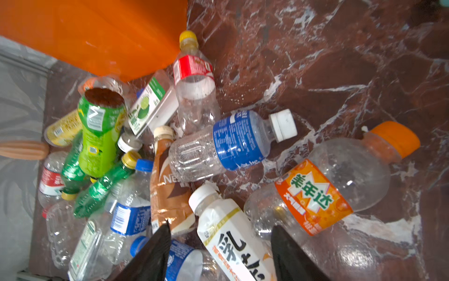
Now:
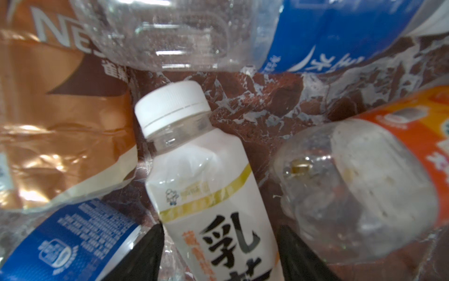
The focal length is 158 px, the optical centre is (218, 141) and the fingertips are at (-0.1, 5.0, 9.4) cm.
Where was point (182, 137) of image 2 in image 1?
[206, 204]
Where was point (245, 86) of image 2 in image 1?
[236, 173]
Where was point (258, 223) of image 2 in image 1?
[243, 235]
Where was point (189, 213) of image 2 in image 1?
[212, 238]
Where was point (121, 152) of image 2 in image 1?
[187, 215]
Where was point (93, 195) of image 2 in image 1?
[179, 233]
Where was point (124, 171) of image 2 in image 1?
[189, 224]
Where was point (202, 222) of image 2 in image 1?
[216, 239]
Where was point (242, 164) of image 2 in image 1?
[228, 210]
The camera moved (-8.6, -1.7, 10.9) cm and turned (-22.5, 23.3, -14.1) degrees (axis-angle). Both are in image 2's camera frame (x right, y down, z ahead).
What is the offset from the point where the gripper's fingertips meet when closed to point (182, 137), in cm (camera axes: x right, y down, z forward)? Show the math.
Same point in image 1: (206, 204)
Lens distortion: small
Corrected for the turn = (206, 204) rotated by (22.5, -23.3, 14.1) degrees = (130, 129)
Disparity in x = 130 − 182 = -52 px
Pixels from centre = 130 − 218 = -88 px
Depth = (focal length × move right − pixels from centre × move ahead) ÷ disparity = (158 × (-8.6) − (-88) × 10.9) ÷ (-52) = (-1358.8 − (-959.2)) ÷ (-52) = -399.6 ÷ (-52) = 7.7 cm
Right of the camera = (x − centre x) × depth ÷ focal length = (182 − 218) × 7.7 ÷ 158 = -1.8 cm
Down from the camera = (y − centre y) × depth ÷ focal length = (137 − 141) × 7.7 ÷ 158 = -0.2 cm
From the fingertips = (right, down, depth) − fingertips = (-1.8, -0.2, 7.7) − (-0.1, 5.0, 9.4) = (-1.7, -5.2, -1.7) cm
If I closed now, would that point be between the fingertips? no
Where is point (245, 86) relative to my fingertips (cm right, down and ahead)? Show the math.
Same point in image 1: (236, 173)
Lens distortion: small
Corrected for the turn = (236, 173) rotated by (22.5, -23.3, 14.1) degrees = (169, 105)
Disparity in x = 169 − 245 = -76 px
Pixels from centre = 169 − 218 = -49 px
Depth = (focal length × move right − pixels from centre × move ahead) ÷ disparity = (158 × (-8.6) − (-49) × 10.9) ÷ (-76) = (-1358.8 − (-534.1)) ÷ (-76) = -824.7 ÷ (-76) = 10.9 cm
Right of the camera ≈ 1.8 cm
Down from the camera ≈ -3.6 cm
From the fingertips = (right, down, depth) − fingertips = (1.8, -3.6, 10.9) − (-0.1, 5.0, 9.4) = (1.9, -8.6, 1.5) cm
If I closed now, would that point be between the fingertips? no
